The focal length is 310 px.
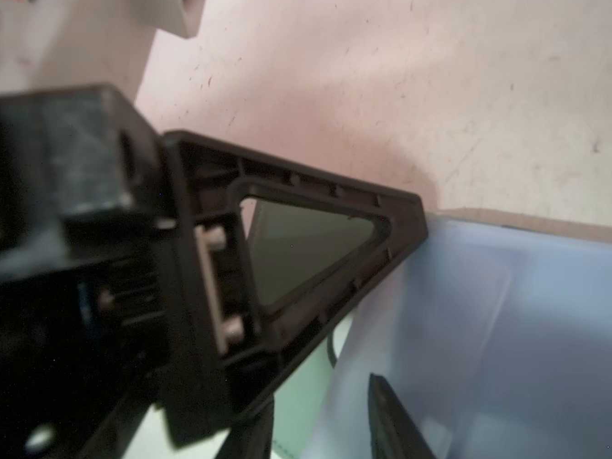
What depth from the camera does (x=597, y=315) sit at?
75 mm

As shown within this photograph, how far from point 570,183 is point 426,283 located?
50 mm

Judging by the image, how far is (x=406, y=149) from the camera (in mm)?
120

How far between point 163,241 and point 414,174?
0.091 m

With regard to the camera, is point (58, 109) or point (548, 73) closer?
point (58, 109)

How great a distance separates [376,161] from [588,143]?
0.223 feet

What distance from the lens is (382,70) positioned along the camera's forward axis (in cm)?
13.4

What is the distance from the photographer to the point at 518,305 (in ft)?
0.281

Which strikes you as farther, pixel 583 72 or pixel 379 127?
pixel 379 127

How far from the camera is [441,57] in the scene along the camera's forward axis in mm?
116

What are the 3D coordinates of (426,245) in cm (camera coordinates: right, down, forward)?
(4.2, 0.5, 10.5)

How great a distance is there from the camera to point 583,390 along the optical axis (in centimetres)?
7.5

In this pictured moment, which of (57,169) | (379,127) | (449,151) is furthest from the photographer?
(379,127)

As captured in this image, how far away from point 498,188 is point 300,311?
7.3 centimetres

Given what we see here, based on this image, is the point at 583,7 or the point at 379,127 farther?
the point at 379,127

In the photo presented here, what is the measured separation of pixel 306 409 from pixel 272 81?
169mm

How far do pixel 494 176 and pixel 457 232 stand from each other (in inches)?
0.83

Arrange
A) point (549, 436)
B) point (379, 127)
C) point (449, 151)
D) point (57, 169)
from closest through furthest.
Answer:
point (57, 169)
point (549, 436)
point (449, 151)
point (379, 127)

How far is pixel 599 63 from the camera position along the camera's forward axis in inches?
3.29

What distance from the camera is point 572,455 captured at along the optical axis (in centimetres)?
7.4

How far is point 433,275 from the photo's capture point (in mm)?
102

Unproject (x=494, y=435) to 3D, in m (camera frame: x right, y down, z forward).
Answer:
(0.052, 0.053, 0.085)

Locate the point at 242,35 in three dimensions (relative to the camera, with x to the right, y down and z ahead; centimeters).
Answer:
(-4.7, -13.5, 22.4)
